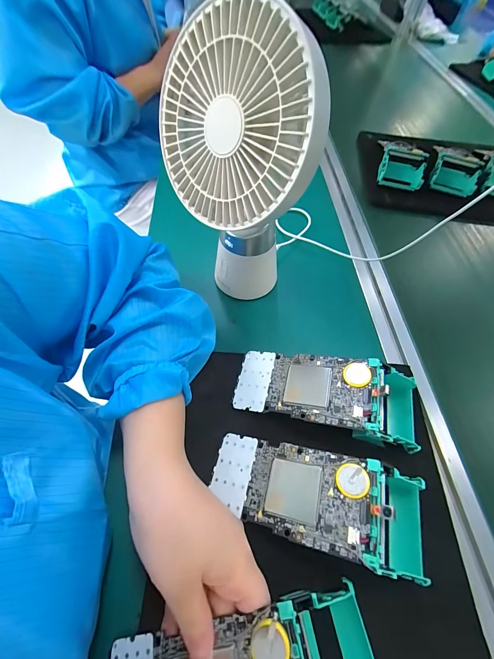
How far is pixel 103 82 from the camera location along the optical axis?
54.4cm

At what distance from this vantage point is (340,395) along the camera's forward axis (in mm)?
267

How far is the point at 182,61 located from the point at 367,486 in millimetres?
347

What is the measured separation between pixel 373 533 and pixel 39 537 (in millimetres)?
217

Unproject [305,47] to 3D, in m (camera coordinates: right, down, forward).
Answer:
(0.034, -0.163, 0.169)

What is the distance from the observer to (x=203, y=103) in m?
0.22

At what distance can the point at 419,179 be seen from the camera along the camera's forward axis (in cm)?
47.9

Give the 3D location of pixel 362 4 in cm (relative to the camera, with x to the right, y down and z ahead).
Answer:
(45.4, -127.5, 114.7)

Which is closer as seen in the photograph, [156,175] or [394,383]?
[394,383]

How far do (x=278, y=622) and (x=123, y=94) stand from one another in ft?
2.58

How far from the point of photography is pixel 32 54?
0.49m

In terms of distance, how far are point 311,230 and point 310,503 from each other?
0.40m

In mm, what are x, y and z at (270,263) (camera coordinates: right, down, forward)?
(28, -77, 337)

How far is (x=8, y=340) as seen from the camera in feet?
0.58

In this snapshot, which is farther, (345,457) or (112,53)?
(112,53)

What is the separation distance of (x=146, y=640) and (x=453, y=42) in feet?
5.00

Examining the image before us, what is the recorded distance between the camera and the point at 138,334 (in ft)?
0.83

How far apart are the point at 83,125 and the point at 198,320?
0.57 meters

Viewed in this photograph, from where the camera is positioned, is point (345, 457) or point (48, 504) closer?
point (48, 504)

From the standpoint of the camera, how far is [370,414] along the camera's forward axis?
251 mm

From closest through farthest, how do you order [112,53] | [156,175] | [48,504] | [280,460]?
[48,504] → [280,460] → [112,53] → [156,175]

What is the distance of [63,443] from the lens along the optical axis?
0.637 feet

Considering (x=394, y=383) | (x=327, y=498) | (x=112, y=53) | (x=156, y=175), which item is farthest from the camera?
(x=156, y=175)
